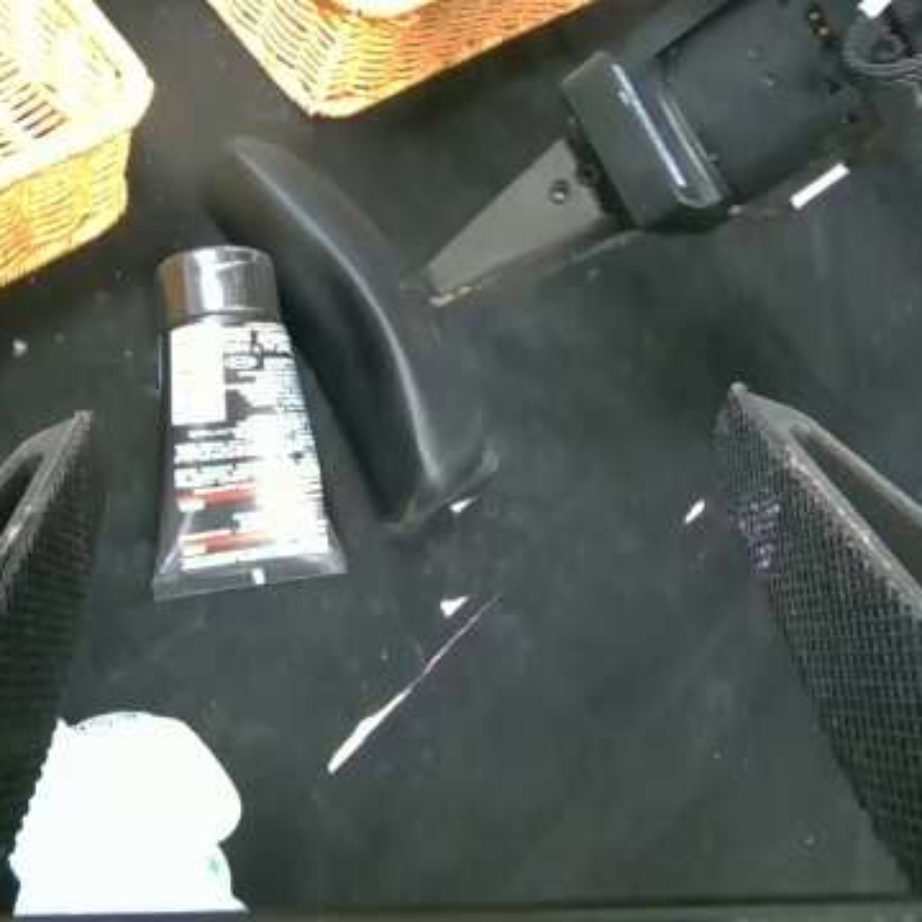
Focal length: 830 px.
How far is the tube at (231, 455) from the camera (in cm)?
31.4
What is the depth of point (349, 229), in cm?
35.3
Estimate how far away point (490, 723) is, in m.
0.327
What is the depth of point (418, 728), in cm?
31.7
